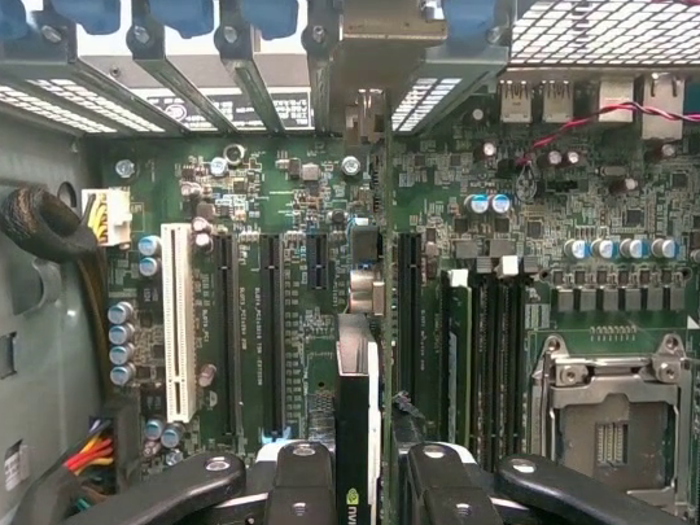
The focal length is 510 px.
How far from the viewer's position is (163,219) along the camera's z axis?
22.4 centimetres

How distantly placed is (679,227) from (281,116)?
187mm

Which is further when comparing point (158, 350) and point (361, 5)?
point (158, 350)

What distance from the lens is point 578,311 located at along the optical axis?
232mm

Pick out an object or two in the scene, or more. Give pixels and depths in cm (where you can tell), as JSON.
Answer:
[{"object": "gpu", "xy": [353, 403]}, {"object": "motherboard", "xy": [596, 195], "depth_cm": 23.3}]

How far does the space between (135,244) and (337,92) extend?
0.417 ft

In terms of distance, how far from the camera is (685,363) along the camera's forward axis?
239 mm

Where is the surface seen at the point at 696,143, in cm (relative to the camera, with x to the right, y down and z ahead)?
(15.8, -5.4, 23.3)

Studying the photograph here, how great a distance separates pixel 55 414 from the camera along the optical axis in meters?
0.196

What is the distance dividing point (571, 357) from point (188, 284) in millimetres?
176

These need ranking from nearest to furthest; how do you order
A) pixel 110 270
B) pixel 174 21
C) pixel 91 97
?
pixel 174 21 → pixel 91 97 → pixel 110 270

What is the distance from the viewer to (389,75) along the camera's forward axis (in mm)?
132

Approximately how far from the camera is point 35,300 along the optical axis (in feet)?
0.598

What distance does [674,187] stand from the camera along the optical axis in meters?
0.234

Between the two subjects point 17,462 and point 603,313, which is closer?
point 17,462

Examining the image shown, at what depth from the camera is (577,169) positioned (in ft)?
0.758

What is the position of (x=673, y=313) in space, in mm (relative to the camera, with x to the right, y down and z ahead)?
(150, 23, 239)

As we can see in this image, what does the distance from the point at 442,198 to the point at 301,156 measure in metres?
0.066
